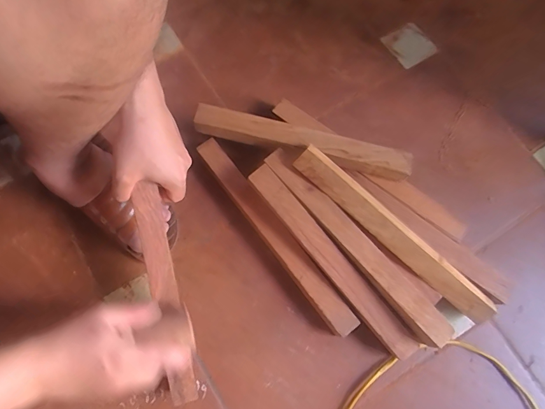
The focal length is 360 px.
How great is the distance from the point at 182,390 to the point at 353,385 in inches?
9.07

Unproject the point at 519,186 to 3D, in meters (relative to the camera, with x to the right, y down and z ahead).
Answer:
(0.393, -0.028, 0.607)

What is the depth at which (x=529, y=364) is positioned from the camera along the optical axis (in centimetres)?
53.2

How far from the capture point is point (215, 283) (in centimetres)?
50.7

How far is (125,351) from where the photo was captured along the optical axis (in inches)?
13.34

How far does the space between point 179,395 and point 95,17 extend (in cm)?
42.3

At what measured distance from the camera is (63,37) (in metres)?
0.172

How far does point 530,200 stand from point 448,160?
0.449ft

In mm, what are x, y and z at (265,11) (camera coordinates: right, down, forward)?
(-15, -348, 646)

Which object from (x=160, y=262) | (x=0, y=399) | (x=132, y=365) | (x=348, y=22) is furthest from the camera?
(x=348, y=22)

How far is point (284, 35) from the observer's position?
63.3cm

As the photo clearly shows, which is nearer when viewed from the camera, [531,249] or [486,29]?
[531,249]

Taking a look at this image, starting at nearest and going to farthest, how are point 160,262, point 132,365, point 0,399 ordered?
point 0,399
point 132,365
point 160,262

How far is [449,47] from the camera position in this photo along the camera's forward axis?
0.669 meters

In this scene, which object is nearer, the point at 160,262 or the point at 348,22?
the point at 160,262

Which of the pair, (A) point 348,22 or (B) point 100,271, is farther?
(A) point 348,22

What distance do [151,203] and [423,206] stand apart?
387 mm

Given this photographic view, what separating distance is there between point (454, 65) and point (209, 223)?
0.503 meters

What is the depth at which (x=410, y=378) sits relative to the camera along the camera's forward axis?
0.506 metres

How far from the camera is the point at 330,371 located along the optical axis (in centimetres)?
49.9

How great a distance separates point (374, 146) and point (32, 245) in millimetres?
517

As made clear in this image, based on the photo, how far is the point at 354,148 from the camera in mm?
514

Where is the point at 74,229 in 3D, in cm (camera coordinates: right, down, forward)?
(-29.5, 3.7, 50.7)
